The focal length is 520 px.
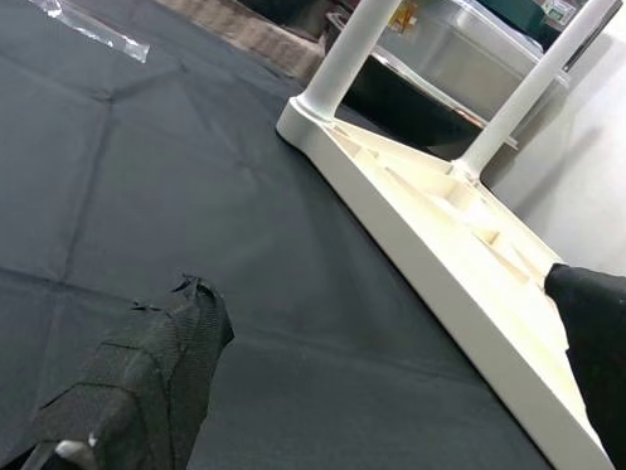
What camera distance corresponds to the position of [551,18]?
94.6 centimetres

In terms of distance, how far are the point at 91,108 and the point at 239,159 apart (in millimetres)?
127

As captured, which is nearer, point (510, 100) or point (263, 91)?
point (263, 91)

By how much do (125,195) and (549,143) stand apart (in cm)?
82.8

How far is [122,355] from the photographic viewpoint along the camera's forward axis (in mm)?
71

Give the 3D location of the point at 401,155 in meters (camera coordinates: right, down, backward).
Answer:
(0.120, -0.108, -0.694)

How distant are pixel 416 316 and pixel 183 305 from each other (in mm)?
349

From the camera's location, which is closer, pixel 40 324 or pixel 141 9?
pixel 40 324

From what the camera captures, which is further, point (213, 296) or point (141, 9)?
point (141, 9)

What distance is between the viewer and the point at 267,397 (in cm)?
25.0

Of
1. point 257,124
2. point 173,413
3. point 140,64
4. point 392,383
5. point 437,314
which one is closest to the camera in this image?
point 173,413

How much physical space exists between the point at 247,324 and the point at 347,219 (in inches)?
8.93

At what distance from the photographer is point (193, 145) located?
42.6cm

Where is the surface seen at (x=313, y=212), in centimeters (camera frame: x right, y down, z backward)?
(0.0, -2.0, -46.0)

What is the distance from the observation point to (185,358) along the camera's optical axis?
0.261ft

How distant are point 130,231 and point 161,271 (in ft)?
0.107

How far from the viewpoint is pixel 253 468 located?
8.41 inches

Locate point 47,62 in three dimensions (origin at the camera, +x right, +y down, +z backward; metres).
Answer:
(-0.198, -0.129, -0.397)

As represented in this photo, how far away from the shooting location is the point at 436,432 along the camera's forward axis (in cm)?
30.3

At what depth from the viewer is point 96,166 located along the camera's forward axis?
1.067ft

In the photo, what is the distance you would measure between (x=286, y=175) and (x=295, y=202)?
0.046m

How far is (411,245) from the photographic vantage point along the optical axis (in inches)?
17.90

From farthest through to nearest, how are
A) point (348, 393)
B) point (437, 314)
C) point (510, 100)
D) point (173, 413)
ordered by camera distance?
point (510, 100), point (437, 314), point (348, 393), point (173, 413)
